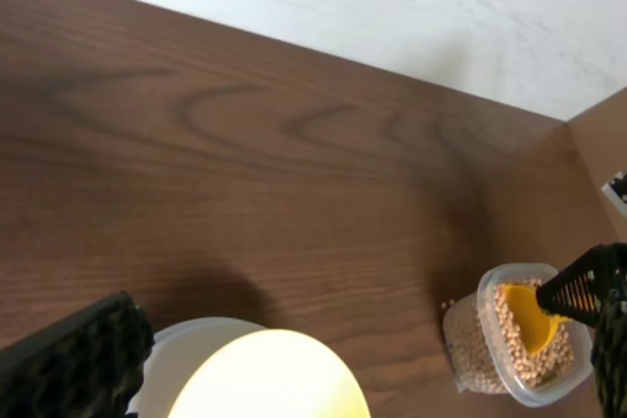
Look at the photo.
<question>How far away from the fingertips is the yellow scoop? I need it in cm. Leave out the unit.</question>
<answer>39.9</answer>
